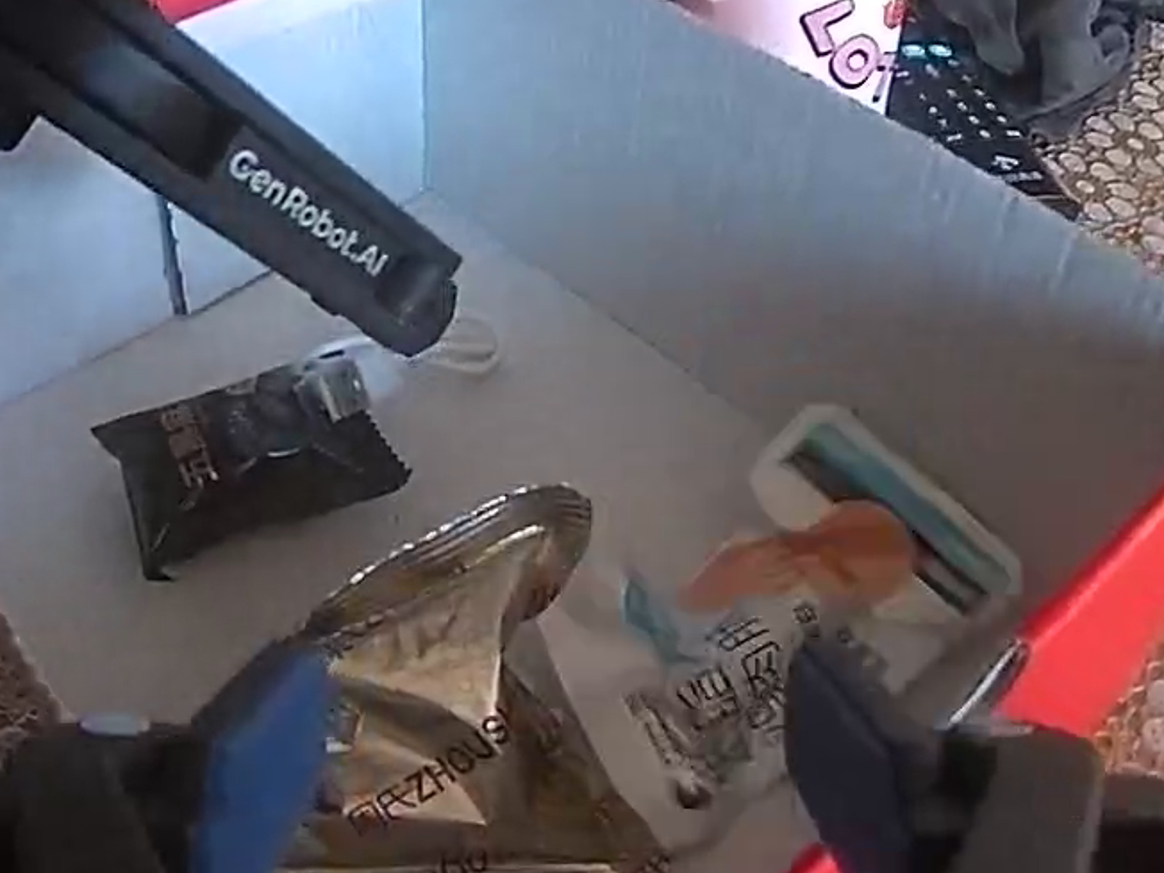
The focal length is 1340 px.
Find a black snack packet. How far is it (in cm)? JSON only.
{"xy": [254, 470], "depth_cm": 32.4}
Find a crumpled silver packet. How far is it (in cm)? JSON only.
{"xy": [450, 657], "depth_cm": 26.0}
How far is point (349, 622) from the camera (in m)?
0.262
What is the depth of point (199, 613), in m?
0.323
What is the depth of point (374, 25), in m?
0.398
